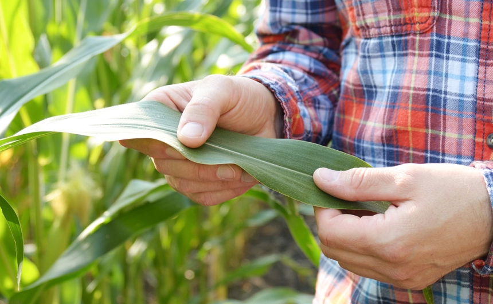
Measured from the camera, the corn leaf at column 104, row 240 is 76 cm away.
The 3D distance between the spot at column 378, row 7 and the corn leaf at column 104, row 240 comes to 41 cm.
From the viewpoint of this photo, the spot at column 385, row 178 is 58 cm away.
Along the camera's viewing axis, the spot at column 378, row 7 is 65 cm out.
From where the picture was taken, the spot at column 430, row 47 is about 63 cm away.
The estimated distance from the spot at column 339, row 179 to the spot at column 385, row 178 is 4 cm.
